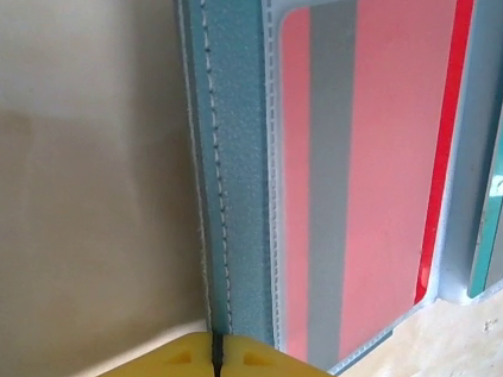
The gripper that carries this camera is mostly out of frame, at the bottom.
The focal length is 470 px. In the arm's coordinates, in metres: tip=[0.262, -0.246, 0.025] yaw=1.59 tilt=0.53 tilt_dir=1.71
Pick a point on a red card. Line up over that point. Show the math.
Red card: pixel (377, 162)
Spot straight below the gripper: (190, 325)
Offset right in the image ≈ 0.037 m
Offset up in the image ≈ 0.036 m
Image right, in the arm's axes = (cos(yaw), sin(yaw)) = (cos(1.59), sin(1.59)) = (-0.019, 1.000)
Image up, in the arm's axes = (-sin(yaw), cos(yaw)) = (-1.000, -0.019)
Move = offset right × image right + offset up × image up = 0.037 × (-0.019, 1.000) + 0.036 × (-1.000, -0.019) = (-0.037, 0.036) m
Target = tip + move = (0.262, -0.246) + (-0.037, 0.036) = (0.225, -0.210) m
Length of the move = √((-0.037)² + 0.036²) = 0.052 m
Already lined up (within 0.02 m)? 0.052 ≥ 0.02, so no
